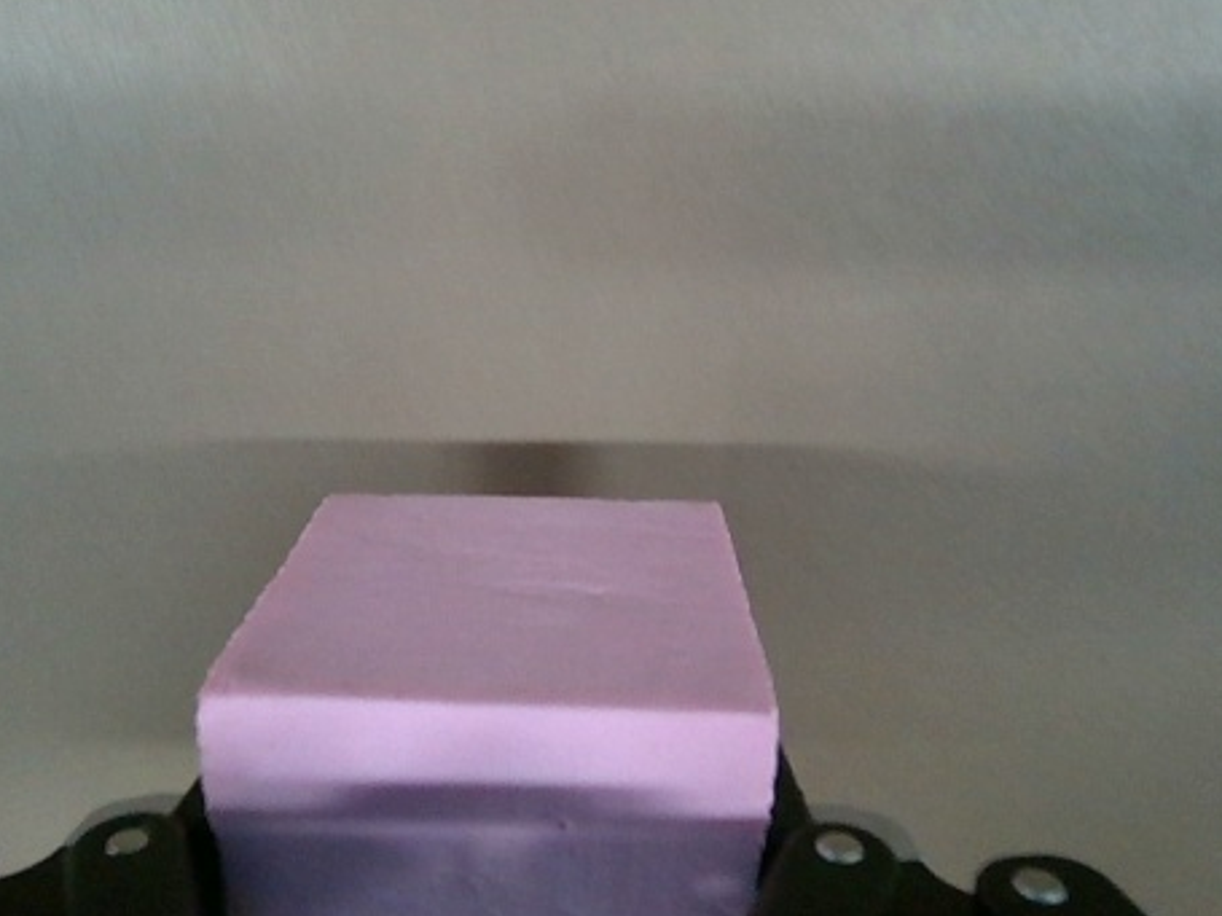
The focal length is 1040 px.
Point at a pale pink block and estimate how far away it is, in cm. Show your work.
Position in the image: (490, 718)
Endpoints: (202, 754), (774, 754)
Apparent size = 774 - 202 = 572 px
Physical size ≈ 6.2 cm
Depth = focal length × physical size / apparent size = 1040 × 6.2 / 572 = 11.3 cm
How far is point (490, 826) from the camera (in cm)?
11.4
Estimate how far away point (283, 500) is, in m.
0.204
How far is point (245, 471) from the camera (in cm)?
20.3
